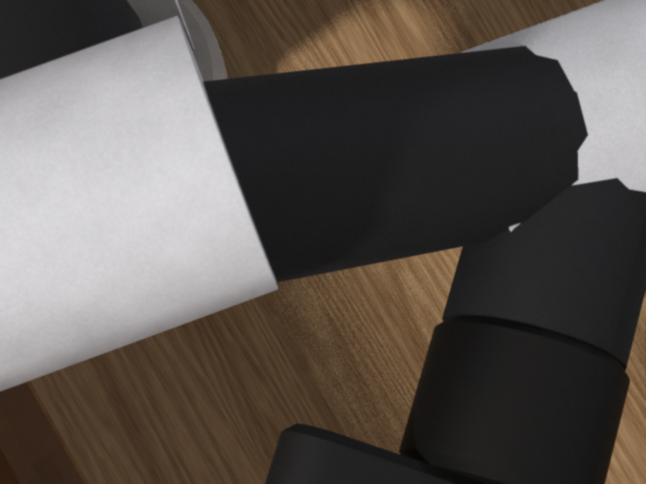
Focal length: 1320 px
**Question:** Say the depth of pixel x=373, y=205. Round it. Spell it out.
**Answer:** thirty-four centimetres

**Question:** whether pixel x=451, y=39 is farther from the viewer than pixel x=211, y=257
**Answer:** yes

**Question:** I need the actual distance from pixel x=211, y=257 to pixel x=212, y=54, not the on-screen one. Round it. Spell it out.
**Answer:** twenty-five centimetres

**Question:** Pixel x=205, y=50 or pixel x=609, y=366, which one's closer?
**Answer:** pixel x=609, y=366

